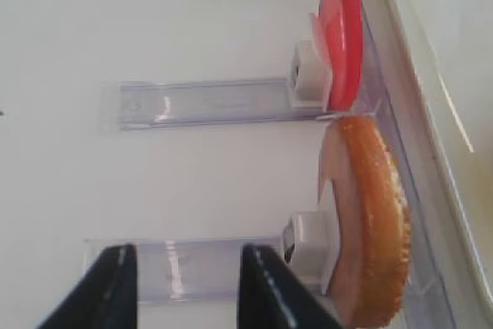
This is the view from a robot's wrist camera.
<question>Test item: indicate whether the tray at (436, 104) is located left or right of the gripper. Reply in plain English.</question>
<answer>The side of the gripper that the tray at (436, 104) is on is the right.</answer>
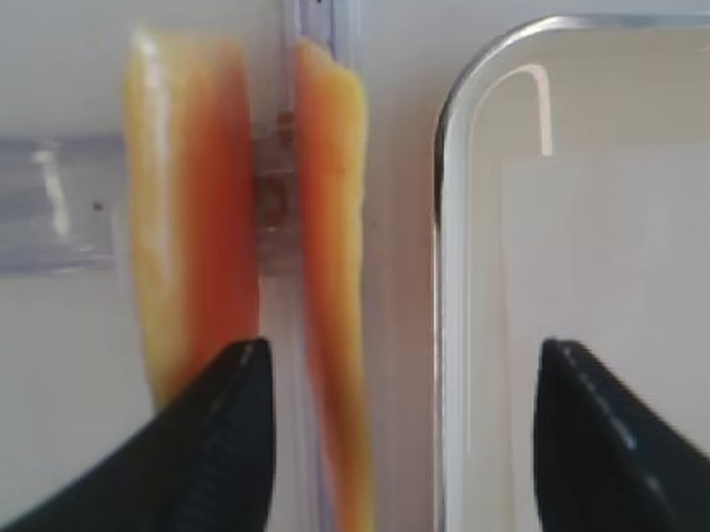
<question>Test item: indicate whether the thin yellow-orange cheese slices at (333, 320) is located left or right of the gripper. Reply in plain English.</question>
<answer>The side of the gripper that the thin yellow-orange cheese slices at (333, 320) is on is the left.</answer>
